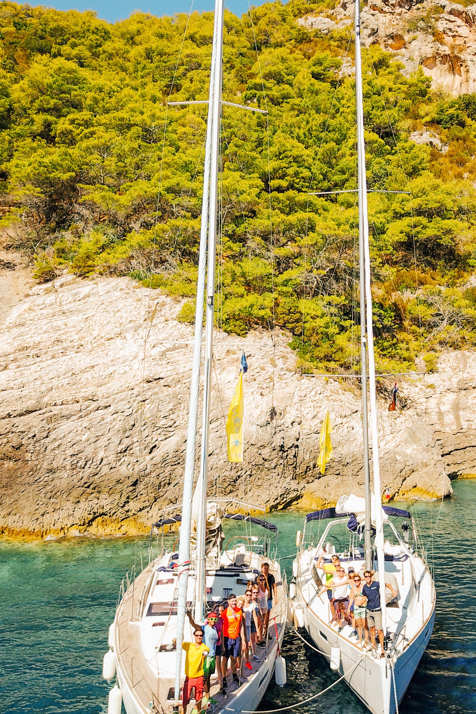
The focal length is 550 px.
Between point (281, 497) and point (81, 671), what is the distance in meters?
13.4

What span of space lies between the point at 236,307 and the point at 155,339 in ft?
14.8

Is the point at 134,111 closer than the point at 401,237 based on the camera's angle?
No

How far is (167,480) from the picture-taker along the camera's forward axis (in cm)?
2379

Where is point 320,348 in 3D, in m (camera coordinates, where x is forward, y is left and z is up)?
(28.98, -4.45, 0.51)

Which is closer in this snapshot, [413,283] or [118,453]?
[118,453]

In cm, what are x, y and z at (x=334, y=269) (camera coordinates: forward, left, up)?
(3172, -576, 520)

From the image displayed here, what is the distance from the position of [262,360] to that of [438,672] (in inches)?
671

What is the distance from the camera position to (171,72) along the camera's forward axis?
1795 inches

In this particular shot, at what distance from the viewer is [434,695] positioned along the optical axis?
11.2 metres

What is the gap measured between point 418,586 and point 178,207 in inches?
988

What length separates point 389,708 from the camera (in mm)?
10071

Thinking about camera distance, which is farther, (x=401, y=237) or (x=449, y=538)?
(x=401, y=237)

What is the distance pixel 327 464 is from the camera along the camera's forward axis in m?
25.1

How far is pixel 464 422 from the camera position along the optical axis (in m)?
28.4

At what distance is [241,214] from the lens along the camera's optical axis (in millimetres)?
33047

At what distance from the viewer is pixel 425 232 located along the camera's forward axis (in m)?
33.1

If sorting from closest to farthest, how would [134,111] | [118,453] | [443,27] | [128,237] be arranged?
[118,453], [128,237], [134,111], [443,27]

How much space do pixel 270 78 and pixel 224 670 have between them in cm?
4703

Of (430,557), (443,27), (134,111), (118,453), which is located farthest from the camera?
(443,27)

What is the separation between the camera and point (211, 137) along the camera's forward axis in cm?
1069

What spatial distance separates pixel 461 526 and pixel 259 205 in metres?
21.2

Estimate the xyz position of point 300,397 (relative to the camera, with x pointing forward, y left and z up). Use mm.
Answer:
(26258, -3033, -1899)
